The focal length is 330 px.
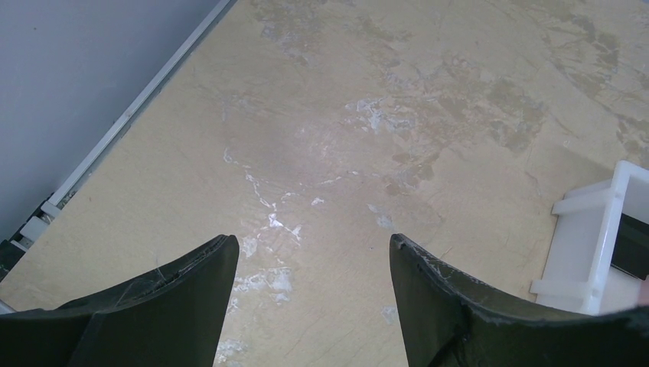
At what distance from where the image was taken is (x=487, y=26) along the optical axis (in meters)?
0.412

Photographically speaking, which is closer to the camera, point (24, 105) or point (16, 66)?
point (16, 66)

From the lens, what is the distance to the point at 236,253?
0.147 m

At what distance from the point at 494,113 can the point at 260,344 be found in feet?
1.173

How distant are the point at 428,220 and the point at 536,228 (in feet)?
0.390

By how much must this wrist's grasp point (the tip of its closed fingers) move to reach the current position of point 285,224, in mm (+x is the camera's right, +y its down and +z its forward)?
(-37, 14, 191)

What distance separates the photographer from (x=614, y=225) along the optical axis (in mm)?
275

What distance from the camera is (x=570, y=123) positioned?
15.14 inches

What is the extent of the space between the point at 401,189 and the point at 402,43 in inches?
7.24

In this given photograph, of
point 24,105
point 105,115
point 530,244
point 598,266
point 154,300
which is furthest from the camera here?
point 105,115

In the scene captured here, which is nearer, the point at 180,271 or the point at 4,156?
the point at 180,271

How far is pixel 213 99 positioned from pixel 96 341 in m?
0.348

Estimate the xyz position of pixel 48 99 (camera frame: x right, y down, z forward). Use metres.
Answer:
(-0.266, -0.083, 0.308)

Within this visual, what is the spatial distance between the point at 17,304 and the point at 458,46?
544 millimetres

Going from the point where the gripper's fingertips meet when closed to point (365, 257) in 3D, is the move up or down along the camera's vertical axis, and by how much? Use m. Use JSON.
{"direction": "down", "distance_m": 0.047}

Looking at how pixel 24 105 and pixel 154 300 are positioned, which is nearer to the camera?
pixel 154 300

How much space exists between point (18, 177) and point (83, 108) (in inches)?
3.57

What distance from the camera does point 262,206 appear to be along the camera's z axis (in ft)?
1.125

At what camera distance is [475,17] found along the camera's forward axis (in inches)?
16.33

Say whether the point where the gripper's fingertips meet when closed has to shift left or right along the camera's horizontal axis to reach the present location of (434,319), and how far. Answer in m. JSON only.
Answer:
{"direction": "right", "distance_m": 0.036}

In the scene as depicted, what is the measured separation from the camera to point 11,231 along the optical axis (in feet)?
1.147

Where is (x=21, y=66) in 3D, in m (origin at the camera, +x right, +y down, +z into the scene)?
(-0.259, -0.101, 0.273)

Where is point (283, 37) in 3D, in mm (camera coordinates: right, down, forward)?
(-55, -180, 393)

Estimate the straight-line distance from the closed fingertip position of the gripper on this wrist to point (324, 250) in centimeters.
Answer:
19.1

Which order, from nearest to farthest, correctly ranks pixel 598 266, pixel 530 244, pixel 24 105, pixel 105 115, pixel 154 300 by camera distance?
pixel 154 300 < pixel 598 266 < pixel 24 105 < pixel 530 244 < pixel 105 115

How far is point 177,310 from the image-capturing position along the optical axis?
0.088 metres

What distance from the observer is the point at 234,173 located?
0.350 metres
